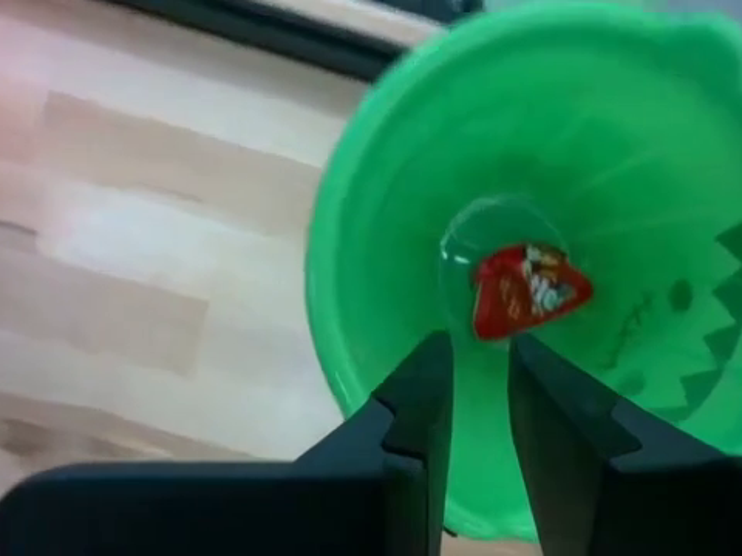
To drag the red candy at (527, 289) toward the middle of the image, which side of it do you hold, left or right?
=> left
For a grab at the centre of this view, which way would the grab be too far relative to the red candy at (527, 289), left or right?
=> left
